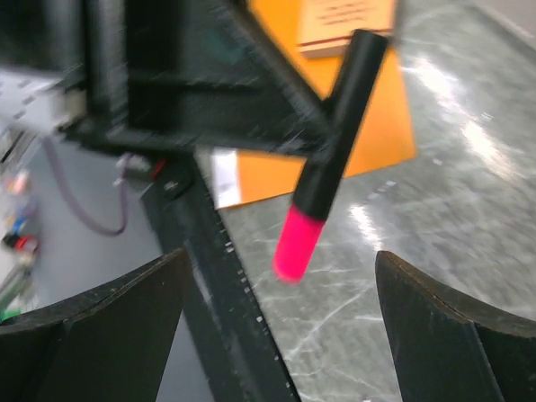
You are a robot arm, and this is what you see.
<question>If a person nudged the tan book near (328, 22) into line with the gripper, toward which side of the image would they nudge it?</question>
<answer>left</answer>
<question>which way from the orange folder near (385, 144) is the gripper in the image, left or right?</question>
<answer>left</answer>
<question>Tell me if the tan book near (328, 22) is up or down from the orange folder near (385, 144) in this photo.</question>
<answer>up</answer>
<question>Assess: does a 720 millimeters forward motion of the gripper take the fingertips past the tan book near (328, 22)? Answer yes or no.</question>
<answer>yes</answer>
